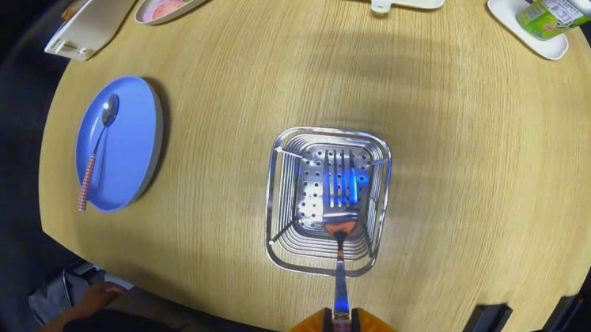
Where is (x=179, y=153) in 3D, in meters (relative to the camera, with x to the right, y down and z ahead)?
(-0.142, -0.022, 0.295)

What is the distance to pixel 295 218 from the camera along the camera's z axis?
10.06 inches

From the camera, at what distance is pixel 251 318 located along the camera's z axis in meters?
0.276

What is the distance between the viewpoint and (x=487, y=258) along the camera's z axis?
0.208m

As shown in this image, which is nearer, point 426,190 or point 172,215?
point 426,190

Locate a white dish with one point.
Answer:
[506, 9]

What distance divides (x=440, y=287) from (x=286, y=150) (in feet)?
0.777

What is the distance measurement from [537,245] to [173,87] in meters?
0.506

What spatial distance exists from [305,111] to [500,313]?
35.9 cm

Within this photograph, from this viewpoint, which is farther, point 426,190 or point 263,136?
point 263,136

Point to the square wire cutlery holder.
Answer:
[280, 180]

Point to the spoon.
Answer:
[98,146]

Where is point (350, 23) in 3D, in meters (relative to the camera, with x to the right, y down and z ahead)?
(0.051, -0.193, 0.253)

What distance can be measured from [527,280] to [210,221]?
15.74 inches

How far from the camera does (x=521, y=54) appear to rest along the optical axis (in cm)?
19.9

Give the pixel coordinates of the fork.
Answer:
[340,259]

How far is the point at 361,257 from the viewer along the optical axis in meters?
0.240

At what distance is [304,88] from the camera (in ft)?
0.861

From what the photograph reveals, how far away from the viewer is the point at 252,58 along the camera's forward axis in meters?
0.278

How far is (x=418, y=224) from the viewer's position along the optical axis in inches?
9.10

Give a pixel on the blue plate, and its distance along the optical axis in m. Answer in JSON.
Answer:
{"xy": [134, 141], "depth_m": 0.305}

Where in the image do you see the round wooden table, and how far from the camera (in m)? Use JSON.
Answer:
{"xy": [462, 150], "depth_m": 0.221}
